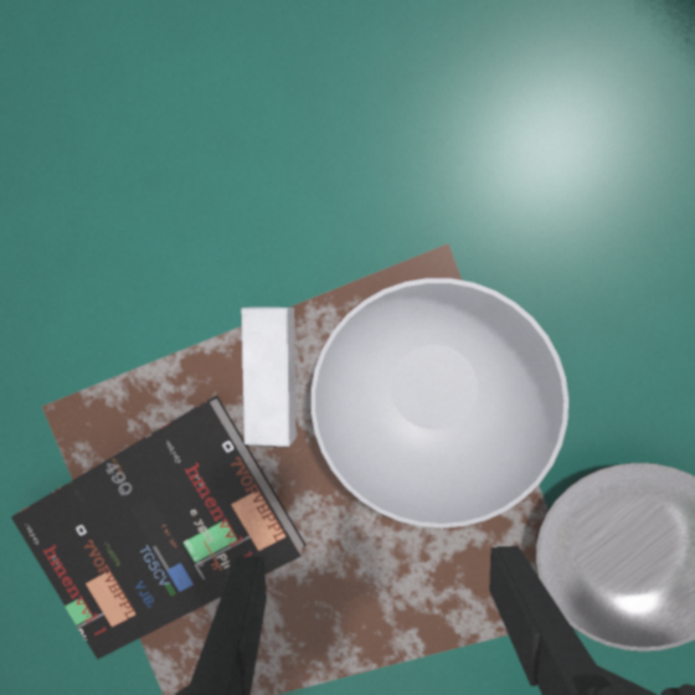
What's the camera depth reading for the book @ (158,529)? 46.9cm or so.
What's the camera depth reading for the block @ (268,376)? 43.3cm or so.
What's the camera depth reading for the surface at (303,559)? 47.4cm or so.
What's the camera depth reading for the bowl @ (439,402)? 43.7cm or so.
